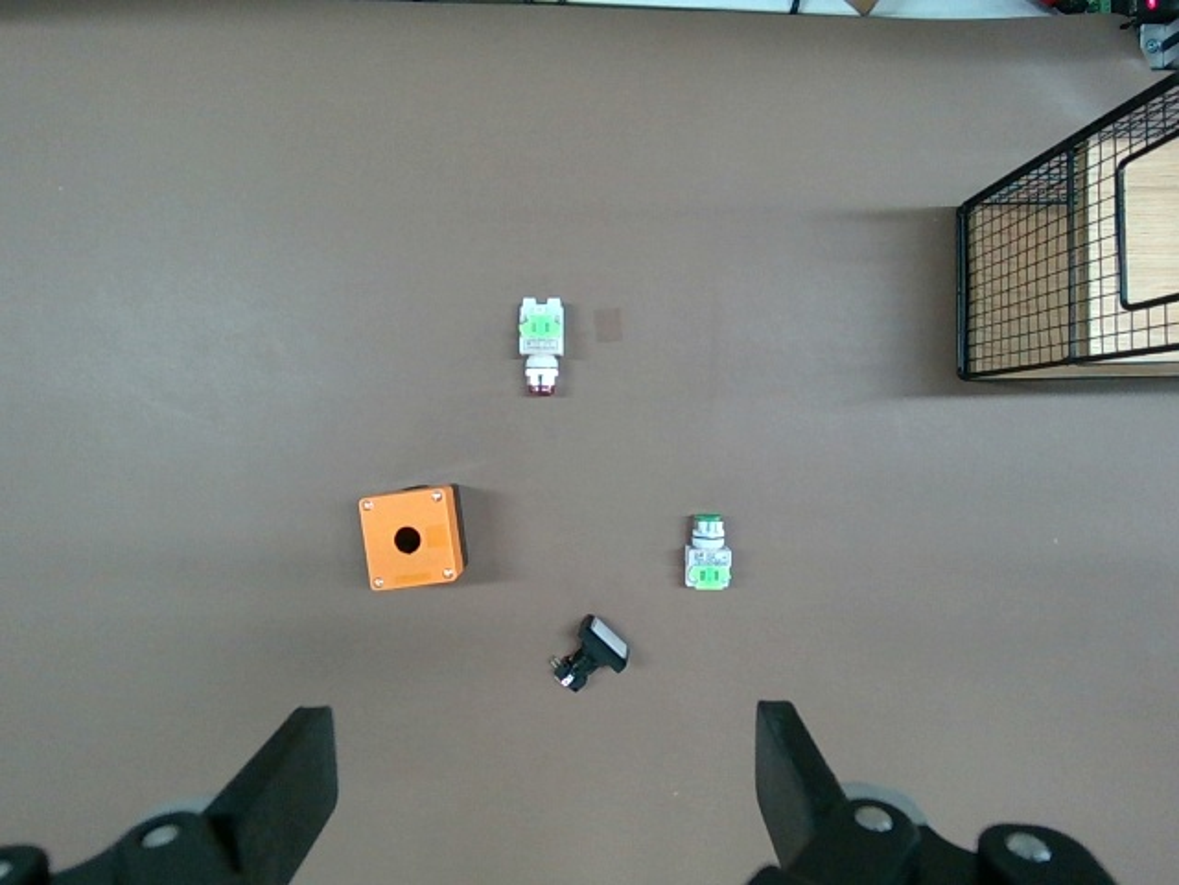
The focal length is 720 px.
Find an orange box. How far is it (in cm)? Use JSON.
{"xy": [415, 548], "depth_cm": 59.1}
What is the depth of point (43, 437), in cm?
63.5
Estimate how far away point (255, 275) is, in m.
0.634
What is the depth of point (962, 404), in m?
0.646
